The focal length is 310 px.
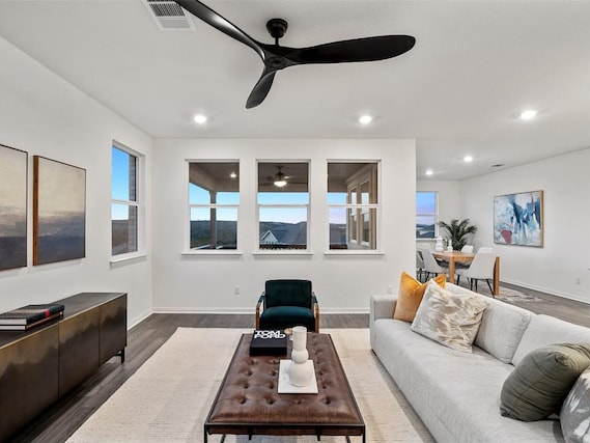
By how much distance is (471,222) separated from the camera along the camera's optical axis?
28.5 feet

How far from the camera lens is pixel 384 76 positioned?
9.23 ft

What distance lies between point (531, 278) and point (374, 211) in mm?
4318

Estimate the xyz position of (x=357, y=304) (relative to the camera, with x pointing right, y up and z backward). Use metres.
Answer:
(0.95, -1.29, -4.81)

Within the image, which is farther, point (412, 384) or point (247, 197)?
point (247, 197)

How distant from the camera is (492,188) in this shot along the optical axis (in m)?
7.93

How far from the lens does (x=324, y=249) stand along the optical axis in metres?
4.80

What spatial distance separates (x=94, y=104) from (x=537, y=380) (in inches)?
166

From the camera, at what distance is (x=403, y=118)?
155 inches

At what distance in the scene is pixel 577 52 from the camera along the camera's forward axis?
248 cm

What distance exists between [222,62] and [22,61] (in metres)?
1.56

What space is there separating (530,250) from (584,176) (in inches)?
71.5

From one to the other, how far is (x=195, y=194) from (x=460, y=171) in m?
6.44

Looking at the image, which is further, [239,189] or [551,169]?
[551,169]

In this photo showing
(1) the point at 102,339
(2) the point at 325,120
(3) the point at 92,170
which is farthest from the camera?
(2) the point at 325,120

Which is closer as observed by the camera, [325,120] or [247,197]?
[325,120]

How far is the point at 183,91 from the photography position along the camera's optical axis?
307 cm

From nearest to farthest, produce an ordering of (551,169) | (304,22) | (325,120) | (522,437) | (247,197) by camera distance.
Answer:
(522,437) → (304,22) → (325,120) → (247,197) → (551,169)

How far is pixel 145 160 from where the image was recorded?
4437mm

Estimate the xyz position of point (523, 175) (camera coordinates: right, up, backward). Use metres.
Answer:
(4.98, 1.00, -6.95)

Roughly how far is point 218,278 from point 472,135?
14.4 feet

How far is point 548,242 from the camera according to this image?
6.38 m

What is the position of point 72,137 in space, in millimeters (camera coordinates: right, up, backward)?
(-2168, 816, -2870)
